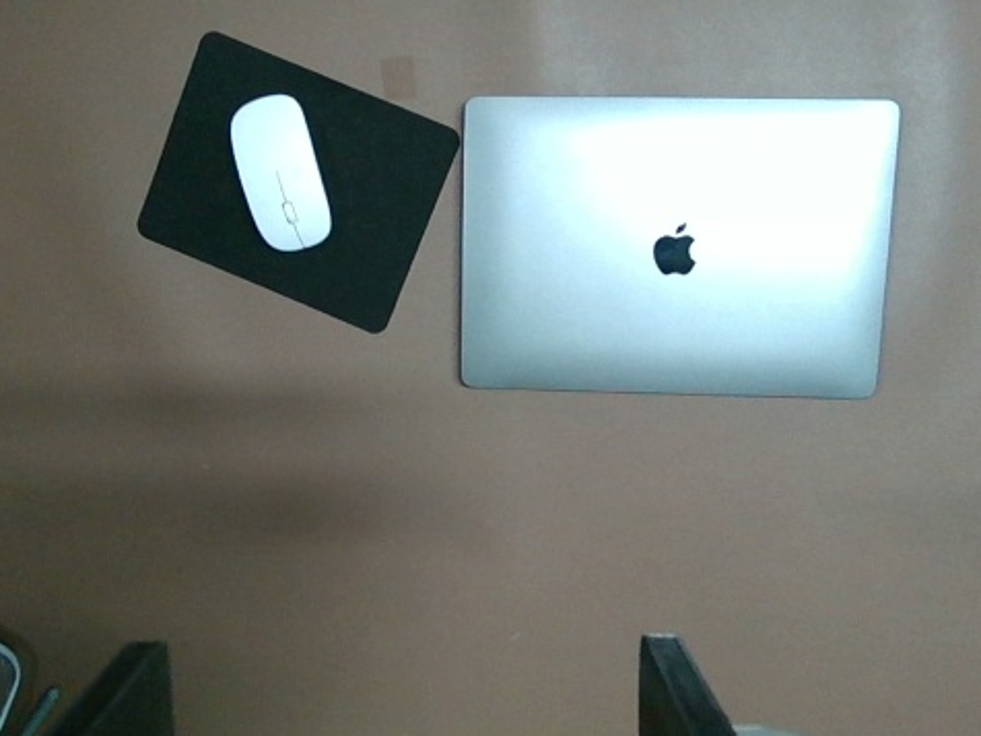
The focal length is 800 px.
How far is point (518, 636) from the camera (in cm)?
62.6
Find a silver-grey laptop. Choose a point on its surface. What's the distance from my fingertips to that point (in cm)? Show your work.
Where the fingertips would meet: at (409, 655), depth ≈ 16.4 cm
Silver-grey laptop: at (662, 242), depth ≈ 57.2 cm
Ahead = object depth - fingertip depth = 57.2 - 16.4 = 40.8 cm
Right of the fingertips ≈ 15.5 cm
Down from the fingertips ≈ -14.2 cm
Total distance = √(ahead² + right² + down²) = √(40.8² + 15.5² + (-14.2)²) = 45.9 cm
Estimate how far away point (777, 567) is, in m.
0.603
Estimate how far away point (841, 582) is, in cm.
60.0
